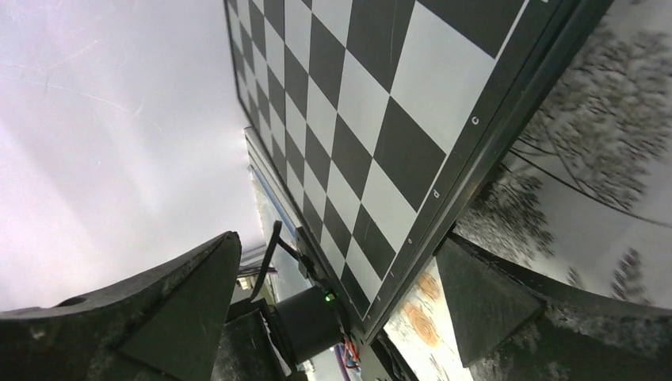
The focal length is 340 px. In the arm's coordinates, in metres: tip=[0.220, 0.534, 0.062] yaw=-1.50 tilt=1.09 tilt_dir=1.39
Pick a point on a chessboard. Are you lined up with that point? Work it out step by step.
Chessboard: pixel (374, 78)
Where the gripper would land if it went straight down: (394, 214)
Offset right in the picture ≈ -0.024 m
Offset up in the picture ≈ 0.057 m
Picture right, in the arm's axes = (cos(yaw), sin(yaw)) = (cos(-1.50), sin(-1.50)) = (0.071, -0.997)
Picture up, in the arm's axes = (-sin(yaw), cos(yaw)) = (0.997, 0.071)
Move = offset right * picture right + offset up * picture up = -0.024 * (0.071, -0.997) + 0.057 * (0.997, 0.071) = (0.055, 0.028) m
New position = tip + move = (0.220, 0.534) + (0.055, 0.028) = (0.275, 0.562) m
Distance to move = sqrt(0.055^2 + 0.028^2) = 0.062 m
Lined up (within 0.02 m)? 0.062 >= 0.02, so no
